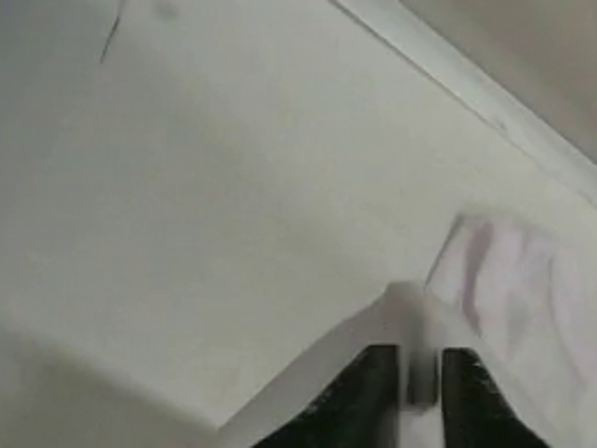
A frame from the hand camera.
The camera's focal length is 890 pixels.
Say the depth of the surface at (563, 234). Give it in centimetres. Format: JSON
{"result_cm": 38.0}
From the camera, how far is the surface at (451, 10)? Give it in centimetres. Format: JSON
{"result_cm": 37.8}
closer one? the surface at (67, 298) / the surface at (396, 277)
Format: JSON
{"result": "surface at (67, 298)"}
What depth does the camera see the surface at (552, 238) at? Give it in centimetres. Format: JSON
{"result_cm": 37.6}
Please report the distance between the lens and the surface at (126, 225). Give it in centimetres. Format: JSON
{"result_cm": 29.3}
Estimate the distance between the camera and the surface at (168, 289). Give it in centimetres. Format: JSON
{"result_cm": 29.4}
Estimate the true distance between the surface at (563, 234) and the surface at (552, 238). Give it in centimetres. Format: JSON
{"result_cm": 0.8}
